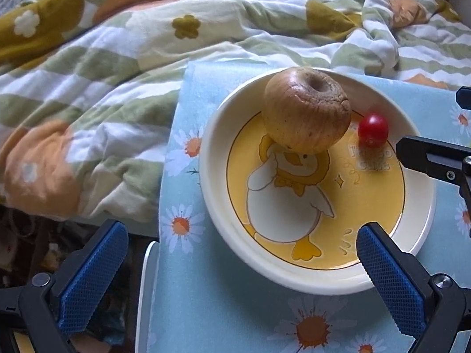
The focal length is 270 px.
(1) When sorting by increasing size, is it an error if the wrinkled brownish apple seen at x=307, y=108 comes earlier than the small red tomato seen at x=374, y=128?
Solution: Yes.
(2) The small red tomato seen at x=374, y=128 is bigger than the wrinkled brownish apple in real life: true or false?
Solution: False.
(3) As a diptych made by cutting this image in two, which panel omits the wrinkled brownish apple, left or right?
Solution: Left.
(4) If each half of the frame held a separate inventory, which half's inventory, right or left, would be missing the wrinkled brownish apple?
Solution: Left.
